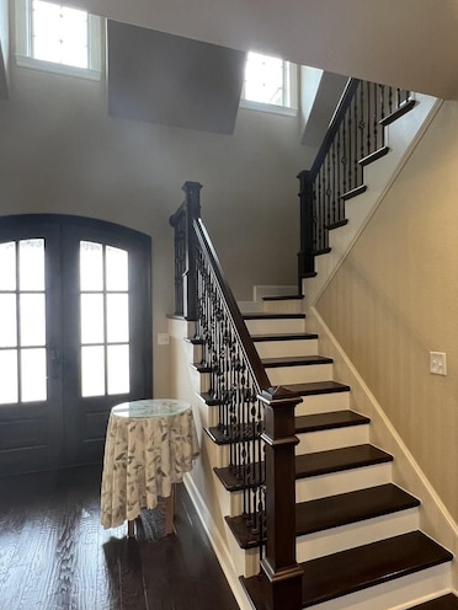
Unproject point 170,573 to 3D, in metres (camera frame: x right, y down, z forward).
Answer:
(-0.32, 1.58, 2.51)

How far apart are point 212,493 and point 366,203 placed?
2259 millimetres

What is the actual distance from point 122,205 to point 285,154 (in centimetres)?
199

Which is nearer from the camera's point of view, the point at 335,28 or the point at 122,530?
the point at 335,28

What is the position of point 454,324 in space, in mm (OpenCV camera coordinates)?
(1221, 102, 2083)

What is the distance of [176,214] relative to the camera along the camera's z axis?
4242 mm

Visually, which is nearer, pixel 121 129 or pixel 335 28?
pixel 335 28

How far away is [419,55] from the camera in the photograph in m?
1.78

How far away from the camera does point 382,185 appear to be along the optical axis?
8.79 feet

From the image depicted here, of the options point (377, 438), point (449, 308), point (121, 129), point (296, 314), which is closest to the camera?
point (449, 308)

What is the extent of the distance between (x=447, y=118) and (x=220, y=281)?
5.30 feet

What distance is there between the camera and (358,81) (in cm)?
344

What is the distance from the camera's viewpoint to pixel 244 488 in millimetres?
2247

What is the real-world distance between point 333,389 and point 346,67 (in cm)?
208

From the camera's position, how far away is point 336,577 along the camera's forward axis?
78.2 inches

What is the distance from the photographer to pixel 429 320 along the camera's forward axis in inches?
89.7

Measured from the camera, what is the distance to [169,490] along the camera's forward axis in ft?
9.37

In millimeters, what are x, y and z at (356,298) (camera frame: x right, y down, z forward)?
(991, -52, 3070)

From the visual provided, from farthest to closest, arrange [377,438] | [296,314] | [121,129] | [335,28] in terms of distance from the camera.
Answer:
[121,129], [296,314], [377,438], [335,28]

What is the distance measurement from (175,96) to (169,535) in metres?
3.97

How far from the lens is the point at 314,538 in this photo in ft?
7.02

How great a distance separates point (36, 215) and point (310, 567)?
12.7 ft

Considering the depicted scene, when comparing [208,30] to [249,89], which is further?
[249,89]
